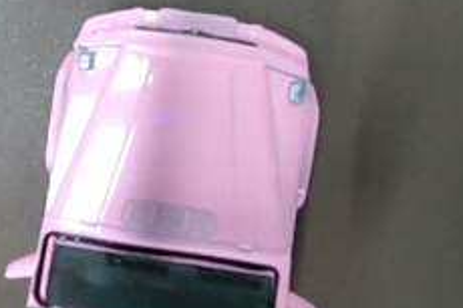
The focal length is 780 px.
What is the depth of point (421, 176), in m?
0.169
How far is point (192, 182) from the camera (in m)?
0.142
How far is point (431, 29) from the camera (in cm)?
16.6
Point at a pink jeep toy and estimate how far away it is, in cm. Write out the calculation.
Position in the image: (162, 306)
Edge pixels: (30, 279), (288, 288)
Apparent size = sqrt((288 - 30)^2 + (288 - 279)^2) = 258 px
Physical size ≈ 4.5 cm
Distance from the camera = focal length * physical size / apparent size = 780 * 4.5 / 258 = 13.6 cm
